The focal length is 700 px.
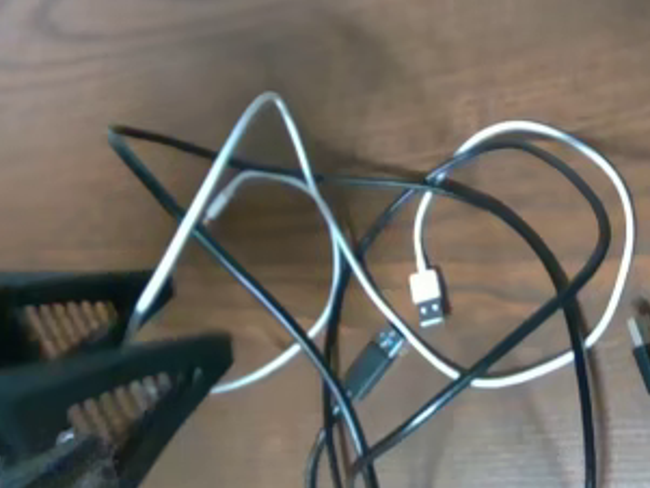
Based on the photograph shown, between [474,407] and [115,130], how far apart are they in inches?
11.72

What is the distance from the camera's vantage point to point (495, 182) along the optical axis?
33.8 centimetres

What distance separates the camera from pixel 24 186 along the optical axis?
525mm

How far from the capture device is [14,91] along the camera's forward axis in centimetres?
54.8

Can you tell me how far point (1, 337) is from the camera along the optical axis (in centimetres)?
29.7

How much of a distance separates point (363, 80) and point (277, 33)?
7.1 cm

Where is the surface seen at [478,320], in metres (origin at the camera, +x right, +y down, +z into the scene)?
(0.075, 0.037, 0.332)

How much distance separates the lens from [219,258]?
39.6 centimetres

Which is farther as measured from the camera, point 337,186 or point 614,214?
point 337,186

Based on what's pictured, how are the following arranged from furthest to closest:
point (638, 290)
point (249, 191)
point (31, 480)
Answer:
point (249, 191)
point (638, 290)
point (31, 480)

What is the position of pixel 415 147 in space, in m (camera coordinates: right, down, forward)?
(0.048, -0.050, 0.365)

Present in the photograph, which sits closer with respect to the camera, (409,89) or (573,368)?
(573,368)

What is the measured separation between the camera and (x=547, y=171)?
32.5 centimetres

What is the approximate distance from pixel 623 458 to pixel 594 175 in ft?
0.420

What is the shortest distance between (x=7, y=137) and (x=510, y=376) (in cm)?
40.7

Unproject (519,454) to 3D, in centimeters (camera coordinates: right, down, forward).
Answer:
(8.9, 9.7, 31.2)

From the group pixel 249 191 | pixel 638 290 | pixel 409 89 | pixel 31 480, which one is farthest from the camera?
pixel 249 191

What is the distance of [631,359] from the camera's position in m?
0.291

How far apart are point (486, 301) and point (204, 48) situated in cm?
24.7

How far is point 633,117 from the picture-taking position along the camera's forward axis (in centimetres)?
30.6

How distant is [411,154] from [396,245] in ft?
0.159

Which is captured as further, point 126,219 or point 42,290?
point 126,219

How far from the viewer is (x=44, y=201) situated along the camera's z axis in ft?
1.680
